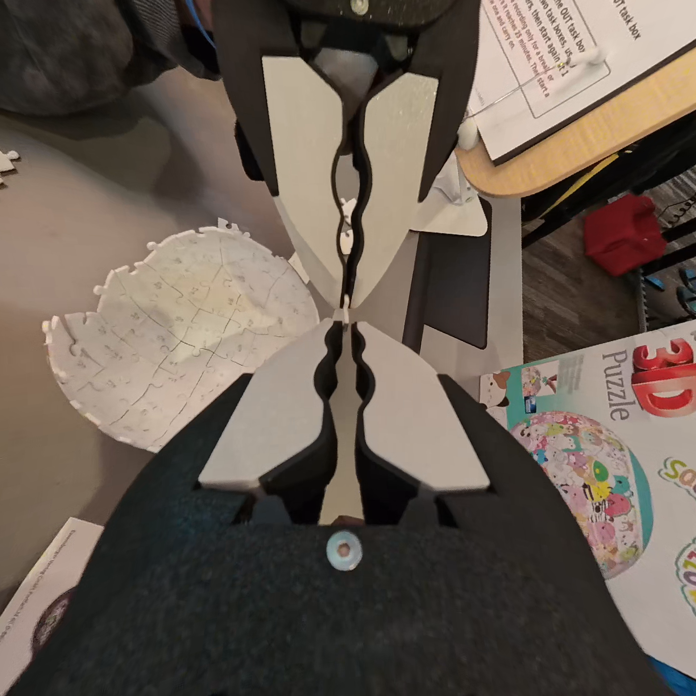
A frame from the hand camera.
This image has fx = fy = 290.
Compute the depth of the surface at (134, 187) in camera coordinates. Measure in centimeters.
Approximately 24.9 centimeters.
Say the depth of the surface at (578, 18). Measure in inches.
Approximately 8.2 inches.
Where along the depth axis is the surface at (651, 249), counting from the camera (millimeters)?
Approximately 1836 millimeters.
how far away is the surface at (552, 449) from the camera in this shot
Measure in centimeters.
Approximately 24.2 centimeters.
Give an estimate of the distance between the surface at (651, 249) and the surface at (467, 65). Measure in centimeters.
Approximately 259.8 centimeters.
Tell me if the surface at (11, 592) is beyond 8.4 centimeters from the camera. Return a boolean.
True
